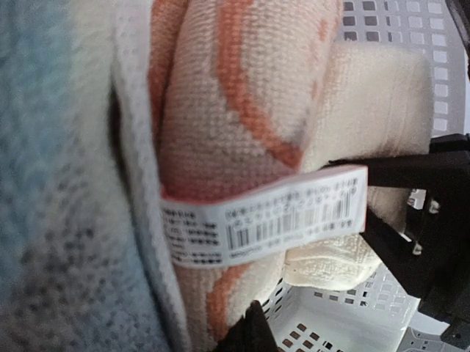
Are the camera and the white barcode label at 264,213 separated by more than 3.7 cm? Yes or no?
yes
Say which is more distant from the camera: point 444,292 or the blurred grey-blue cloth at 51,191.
point 444,292
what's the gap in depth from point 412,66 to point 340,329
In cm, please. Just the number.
9
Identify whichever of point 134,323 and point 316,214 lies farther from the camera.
point 316,214
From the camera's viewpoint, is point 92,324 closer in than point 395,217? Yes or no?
yes
